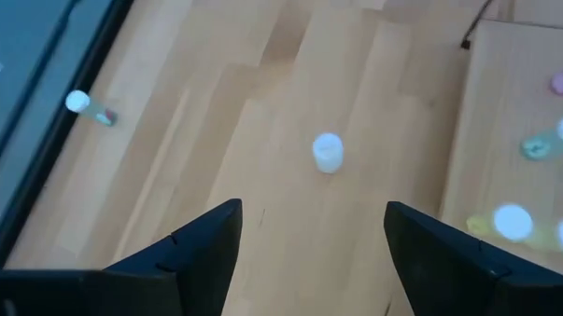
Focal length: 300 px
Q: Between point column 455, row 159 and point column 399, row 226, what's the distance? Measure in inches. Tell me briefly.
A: Best guess: 10.2 inches.
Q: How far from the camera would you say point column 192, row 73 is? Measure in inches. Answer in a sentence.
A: The depth is 17.3 inches.
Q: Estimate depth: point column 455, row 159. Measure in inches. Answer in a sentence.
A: I'd estimate 12.1 inches.
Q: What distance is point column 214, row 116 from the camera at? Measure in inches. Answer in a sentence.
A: It's about 16.4 inches away.
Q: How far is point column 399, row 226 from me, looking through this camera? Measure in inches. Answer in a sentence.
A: I'd estimate 3.6 inches.
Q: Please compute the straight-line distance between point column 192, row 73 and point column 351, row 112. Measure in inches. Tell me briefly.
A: Roughly 9.2 inches.
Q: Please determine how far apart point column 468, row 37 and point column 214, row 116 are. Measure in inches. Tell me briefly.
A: ~13.5 inches
